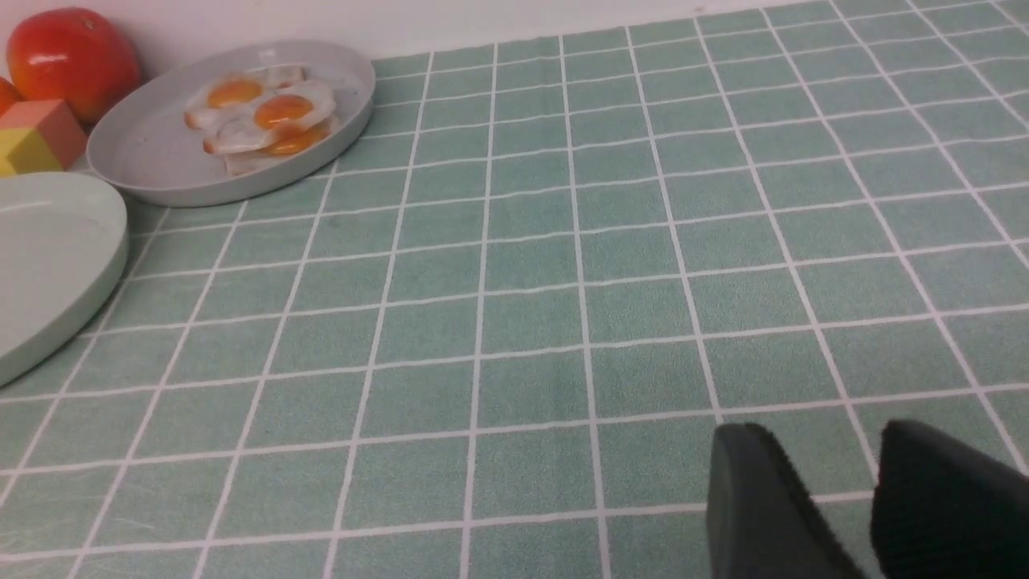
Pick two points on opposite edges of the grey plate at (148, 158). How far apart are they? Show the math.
Real size: about 18.5 cm
Edges: (96, 172), (374, 79)
Size in the image = sqrt((374 - 96)^2 + (172 - 79)^2) = 293 px
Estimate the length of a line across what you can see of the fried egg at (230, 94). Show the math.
Real size: about 8.3 cm
Edges: (184, 118), (290, 65)
Size in the image = sqrt((290 - 184)^2 + (118 - 65)^2) = 119 px
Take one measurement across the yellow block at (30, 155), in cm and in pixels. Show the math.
Real size: about 2.8 cm
Edges: (30, 128), (31, 172)
Size in the image = sqrt((31 - 30)^2 + (172 - 128)^2) = 44 px
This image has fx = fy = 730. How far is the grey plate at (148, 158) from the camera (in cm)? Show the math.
Depth = focal length * real size / size in the image = 730 * 18.5 / 293 = 46.1 cm
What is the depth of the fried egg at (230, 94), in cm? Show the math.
Depth = focal length * real size / size in the image = 730 * 8.3 / 119 = 50.9 cm
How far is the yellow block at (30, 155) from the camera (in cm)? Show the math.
Depth = focal length * real size / size in the image = 730 * 2.8 / 44 = 46.5 cm
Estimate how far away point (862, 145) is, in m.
0.396
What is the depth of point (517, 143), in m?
0.446
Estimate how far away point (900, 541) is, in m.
0.103
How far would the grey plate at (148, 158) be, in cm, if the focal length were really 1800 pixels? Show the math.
Depth = focal length * real size / size in the image = 1800 * 18.5 / 293 = 113.7 cm
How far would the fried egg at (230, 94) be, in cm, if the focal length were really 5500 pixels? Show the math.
Depth = focal length * real size / size in the image = 5500 * 8.3 / 119 = 383.6 cm
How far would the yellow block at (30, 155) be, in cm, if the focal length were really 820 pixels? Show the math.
Depth = focal length * real size / size in the image = 820 * 2.8 / 44 = 52.2 cm
